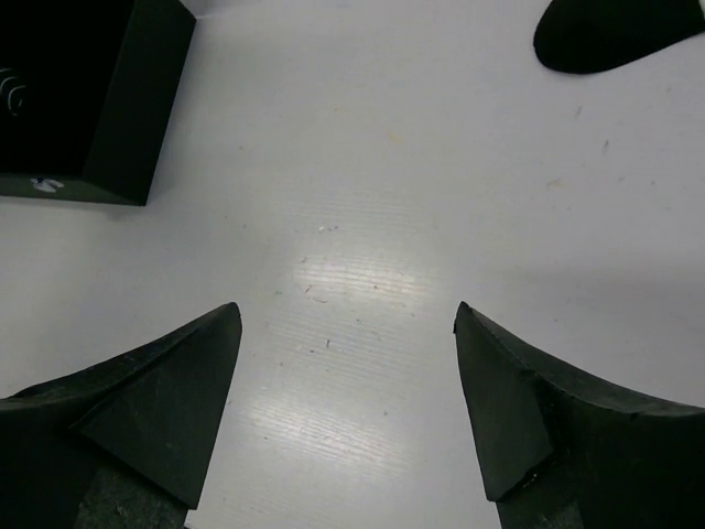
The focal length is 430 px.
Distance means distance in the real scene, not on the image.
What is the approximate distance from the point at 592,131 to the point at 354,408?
0.950ft

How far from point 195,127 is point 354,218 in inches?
9.04

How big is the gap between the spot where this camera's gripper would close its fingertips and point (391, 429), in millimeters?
222

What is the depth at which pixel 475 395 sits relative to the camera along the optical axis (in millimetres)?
121

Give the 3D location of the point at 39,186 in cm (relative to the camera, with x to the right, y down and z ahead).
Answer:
(-34.2, -8.0, 45.4)

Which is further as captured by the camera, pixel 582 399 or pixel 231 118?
pixel 231 118

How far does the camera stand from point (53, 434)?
6.0cm

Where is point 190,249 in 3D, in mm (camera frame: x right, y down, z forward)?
(-177, -13, 445)

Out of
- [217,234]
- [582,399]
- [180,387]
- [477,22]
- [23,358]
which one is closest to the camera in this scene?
[582,399]

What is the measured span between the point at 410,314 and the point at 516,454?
0.868ft

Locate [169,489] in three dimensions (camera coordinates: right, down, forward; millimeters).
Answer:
(-43, 50, 95)

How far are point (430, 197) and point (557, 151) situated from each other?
0.350ft

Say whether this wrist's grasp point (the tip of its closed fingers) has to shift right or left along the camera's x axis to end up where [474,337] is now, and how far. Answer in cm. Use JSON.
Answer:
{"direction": "right", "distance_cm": 3.7}

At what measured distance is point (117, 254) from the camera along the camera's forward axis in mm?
479

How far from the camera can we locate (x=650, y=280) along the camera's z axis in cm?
30.1

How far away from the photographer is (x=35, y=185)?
17.71 inches

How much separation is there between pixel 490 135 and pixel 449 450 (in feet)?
0.834

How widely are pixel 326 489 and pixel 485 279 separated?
0.689 ft

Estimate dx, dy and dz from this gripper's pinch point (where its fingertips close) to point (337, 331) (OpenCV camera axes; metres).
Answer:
(-0.015, 0.041, 0.222)

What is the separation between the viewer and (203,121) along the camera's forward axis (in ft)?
1.574

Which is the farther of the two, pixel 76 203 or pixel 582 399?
pixel 76 203

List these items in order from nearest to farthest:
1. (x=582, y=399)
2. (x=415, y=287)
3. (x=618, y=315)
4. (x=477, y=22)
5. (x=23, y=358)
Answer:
(x=582, y=399) < (x=618, y=315) < (x=415, y=287) < (x=477, y=22) < (x=23, y=358)

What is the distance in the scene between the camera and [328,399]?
1.184 ft

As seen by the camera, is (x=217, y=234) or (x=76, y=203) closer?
(x=217, y=234)

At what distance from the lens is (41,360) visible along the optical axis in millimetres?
483

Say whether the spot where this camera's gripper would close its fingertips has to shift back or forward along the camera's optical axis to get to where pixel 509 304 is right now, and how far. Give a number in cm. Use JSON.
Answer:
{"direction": "forward", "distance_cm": 18.0}

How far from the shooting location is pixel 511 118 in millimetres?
361
